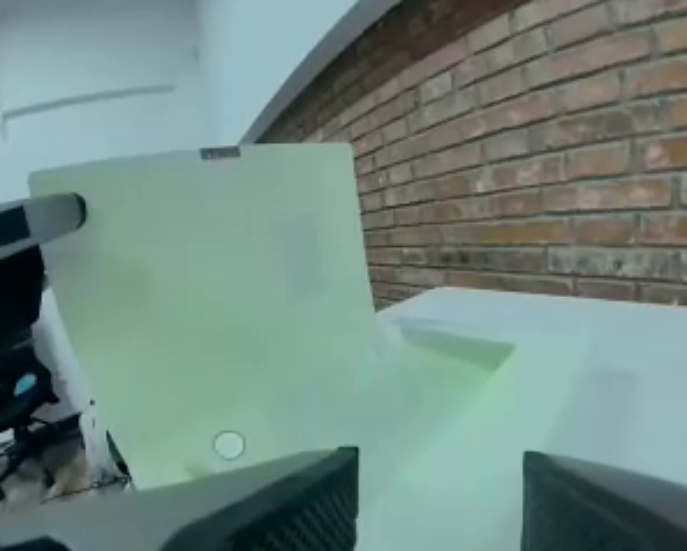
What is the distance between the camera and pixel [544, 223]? Looks like 591 mm.
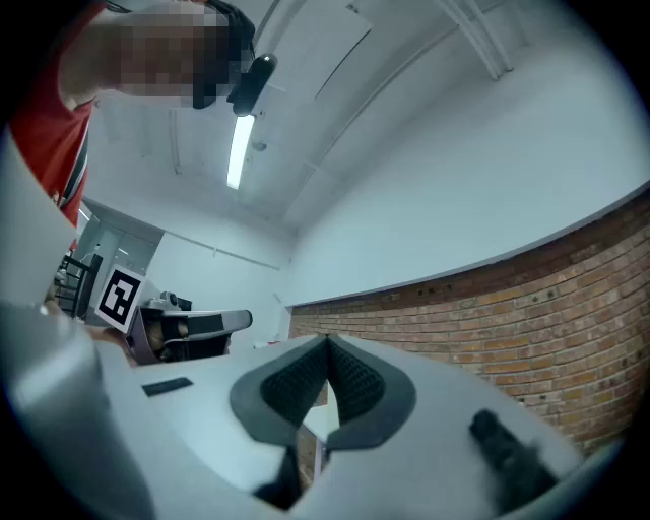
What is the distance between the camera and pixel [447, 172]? Looks like 826 mm.
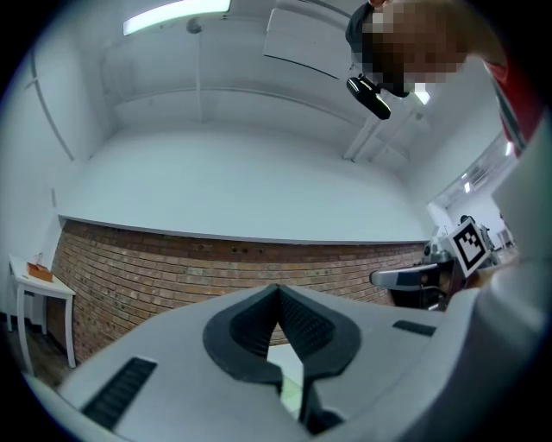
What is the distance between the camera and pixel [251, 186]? Looks like 1085 mm.
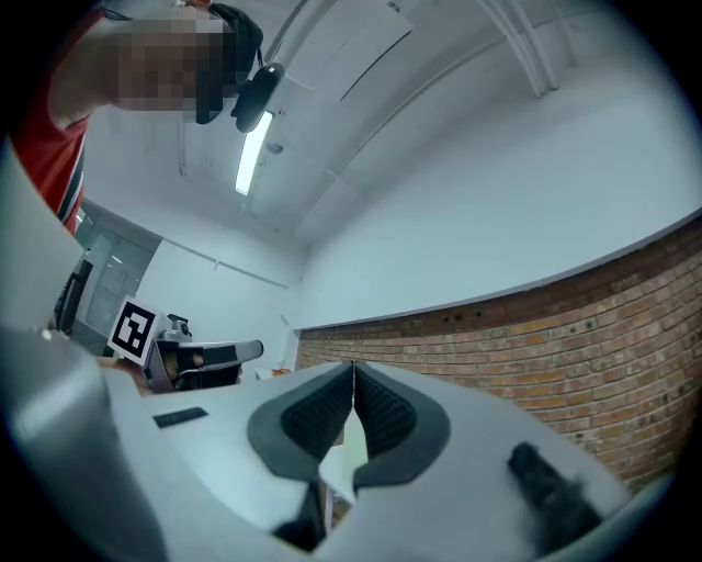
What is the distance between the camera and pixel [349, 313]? Looks like 1503 mm.
